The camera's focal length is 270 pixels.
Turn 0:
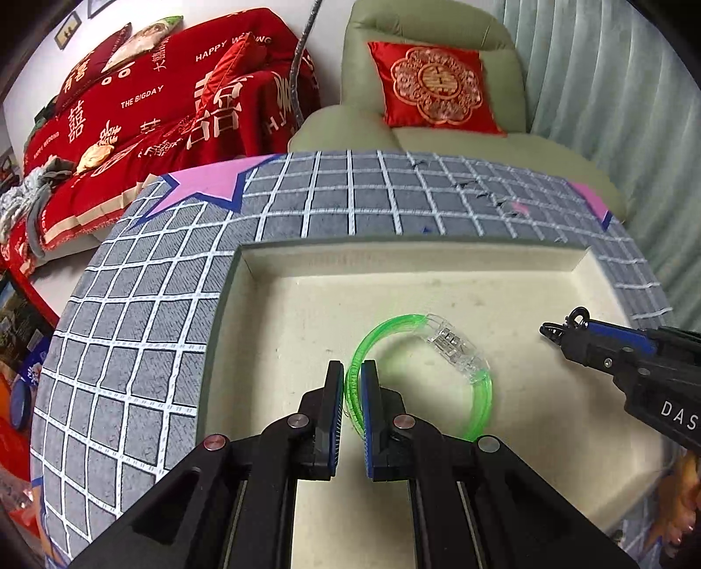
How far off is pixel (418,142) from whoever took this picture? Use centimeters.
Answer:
about 61.3 centimeters
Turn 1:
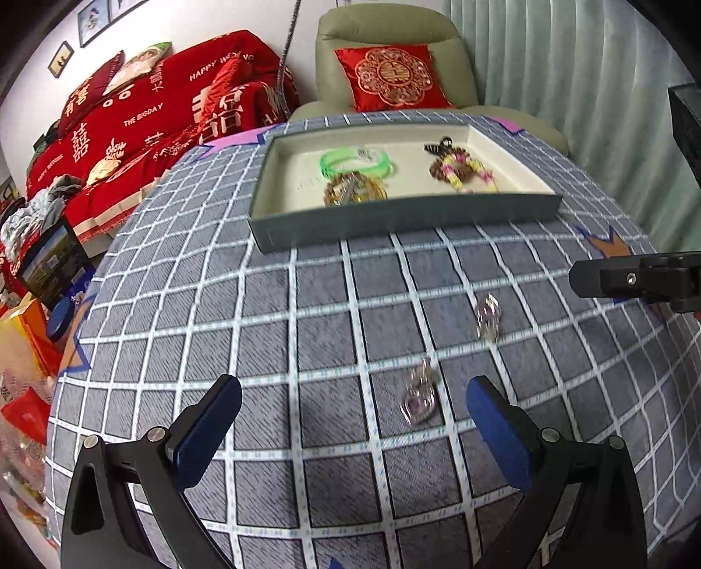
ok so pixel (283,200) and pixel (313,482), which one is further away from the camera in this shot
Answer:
pixel (283,200)
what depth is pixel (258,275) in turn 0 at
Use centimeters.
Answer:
about 17.4 centimeters
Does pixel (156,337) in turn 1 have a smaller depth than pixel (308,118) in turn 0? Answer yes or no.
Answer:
yes
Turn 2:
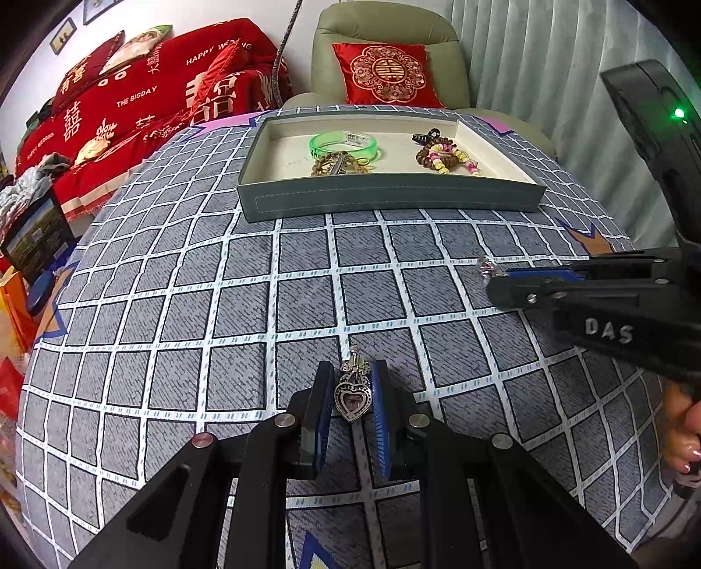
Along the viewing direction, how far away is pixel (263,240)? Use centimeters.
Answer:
about 18.5 centimeters
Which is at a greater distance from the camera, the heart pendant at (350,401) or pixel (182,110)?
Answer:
pixel (182,110)
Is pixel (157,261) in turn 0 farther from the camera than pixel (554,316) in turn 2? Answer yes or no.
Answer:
yes
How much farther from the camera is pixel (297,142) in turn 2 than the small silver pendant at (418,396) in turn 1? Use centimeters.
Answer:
17.1 centimeters
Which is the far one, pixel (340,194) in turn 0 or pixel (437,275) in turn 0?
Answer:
pixel (340,194) in turn 0
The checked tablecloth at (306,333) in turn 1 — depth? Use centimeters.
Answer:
about 16.0 centimeters
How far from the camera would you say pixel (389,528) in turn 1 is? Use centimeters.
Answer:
about 9.1 centimeters
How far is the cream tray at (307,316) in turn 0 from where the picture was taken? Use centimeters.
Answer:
about 16.5 centimeters
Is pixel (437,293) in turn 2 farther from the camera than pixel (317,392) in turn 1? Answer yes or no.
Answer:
yes
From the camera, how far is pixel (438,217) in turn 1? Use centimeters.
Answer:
about 20.0 centimeters
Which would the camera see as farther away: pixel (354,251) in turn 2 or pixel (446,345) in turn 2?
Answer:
pixel (354,251) in turn 2
